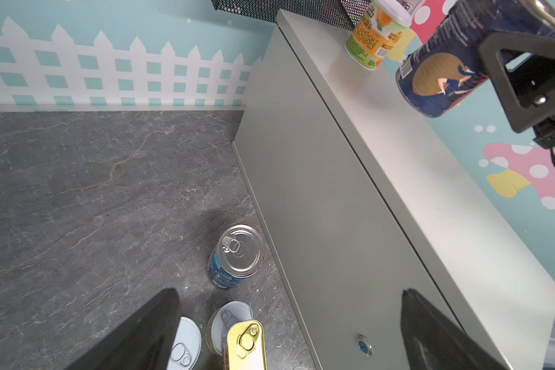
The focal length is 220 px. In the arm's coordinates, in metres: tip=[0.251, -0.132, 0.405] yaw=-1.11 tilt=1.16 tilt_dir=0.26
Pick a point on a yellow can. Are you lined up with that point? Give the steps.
Yellow can: at (375, 34)
Going straight down, the gripper lands at: (194, 343)
Gap right in the picture ≈ 0.159 m
Gap up in the picture ≈ 0.377 m
Picture right, in the arm's axes = (cos(yaw), sin(yaw)) = (cos(-1.11), sin(-1.11)) = (0.445, -0.896)
Picture up, in the arm's axes = (-sin(yaw), cos(yaw)) = (0.896, 0.445)
Move = gap right × picture right + gap up × picture up = 0.159 × (0.445, -0.896) + 0.377 × (0.896, 0.445) = (0.409, 0.025) m
Target = tip + move = (0.251, -0.132) + (0.409, 0.025) = (0.660, -0.107) m
Distance to move = √(0.409² + 0.025²) = 0.410 m
Lined up (within 0.02 m)? 0.410 ≥ 0.02, so no
